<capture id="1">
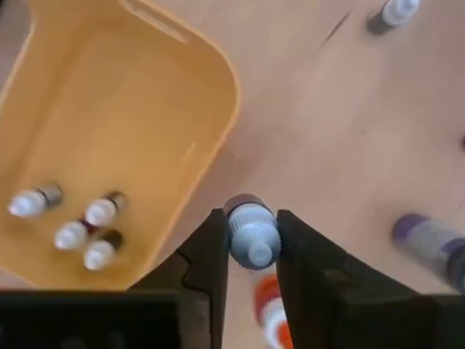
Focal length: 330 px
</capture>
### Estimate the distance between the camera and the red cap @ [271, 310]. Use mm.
187 mm

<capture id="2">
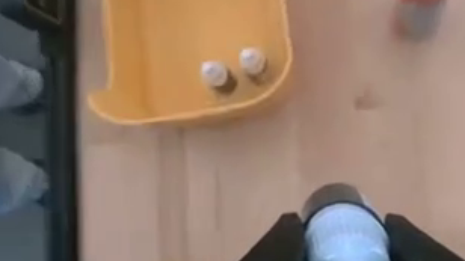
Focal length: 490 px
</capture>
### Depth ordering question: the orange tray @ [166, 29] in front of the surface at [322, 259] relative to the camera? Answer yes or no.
no

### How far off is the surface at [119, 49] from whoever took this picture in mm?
394 mm

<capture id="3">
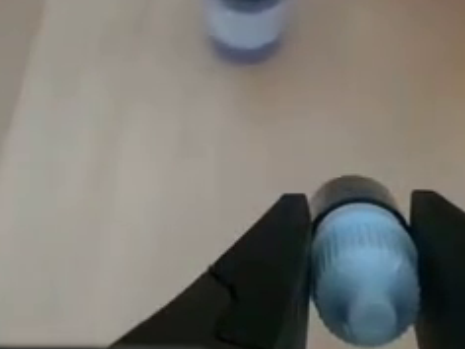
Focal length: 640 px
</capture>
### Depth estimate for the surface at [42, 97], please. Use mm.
287 mm

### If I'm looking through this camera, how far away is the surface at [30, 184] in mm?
280 mm

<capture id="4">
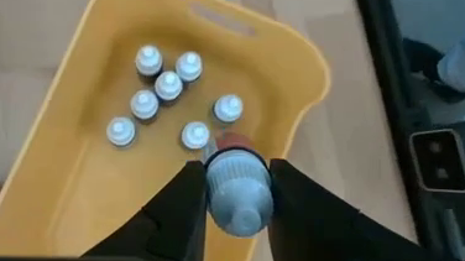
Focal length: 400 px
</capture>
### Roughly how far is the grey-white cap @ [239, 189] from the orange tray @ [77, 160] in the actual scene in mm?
210 mm

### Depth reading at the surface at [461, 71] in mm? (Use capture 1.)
252 mm

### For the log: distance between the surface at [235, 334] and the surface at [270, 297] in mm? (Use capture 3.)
9 mm

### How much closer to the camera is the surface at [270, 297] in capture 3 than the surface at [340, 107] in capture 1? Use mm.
185 mm

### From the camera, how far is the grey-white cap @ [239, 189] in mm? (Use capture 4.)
93 mm

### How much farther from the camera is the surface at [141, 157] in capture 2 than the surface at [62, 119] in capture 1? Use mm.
162 mm

